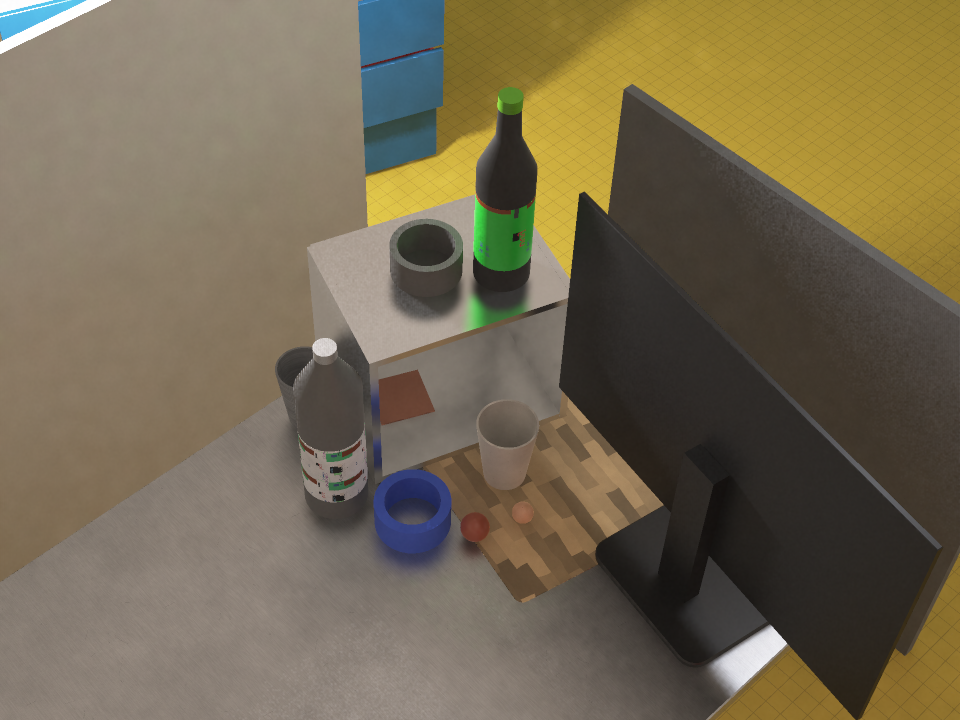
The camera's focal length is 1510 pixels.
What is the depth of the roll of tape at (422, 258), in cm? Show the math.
Actual size ~ 9.3 cm
Endpoints: (390, 258), (462, 258)
Size in the image = 462 - 390 = 72 px
Depth = focal length * actual size / size in the image = 1510 * 9.3 / 72 = 195.0 cm
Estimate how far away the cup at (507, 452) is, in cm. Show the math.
Actual size ~ 12.6 cm
Endpoints: (507, 399), (507, 489)
Size in the image = 489 - 399 = 90 px
Depth = focal length * actual size / size in the image = 1510 * 12.6 / 90 = 211.4 cm
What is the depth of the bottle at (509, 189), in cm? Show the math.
Actual size ~ 7.4 cm
Endpoints: (475, 188), (535, 190)
Size in the image = sqrt((535 - 475)**2 + (190 - 188)**2) = 60 px
Depth = focal length * actual size / size in the image = 1510 * 7.4 / 60 = 186.2 cm
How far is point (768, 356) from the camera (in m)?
2.475
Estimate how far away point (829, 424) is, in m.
2.449
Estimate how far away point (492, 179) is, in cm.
183.9
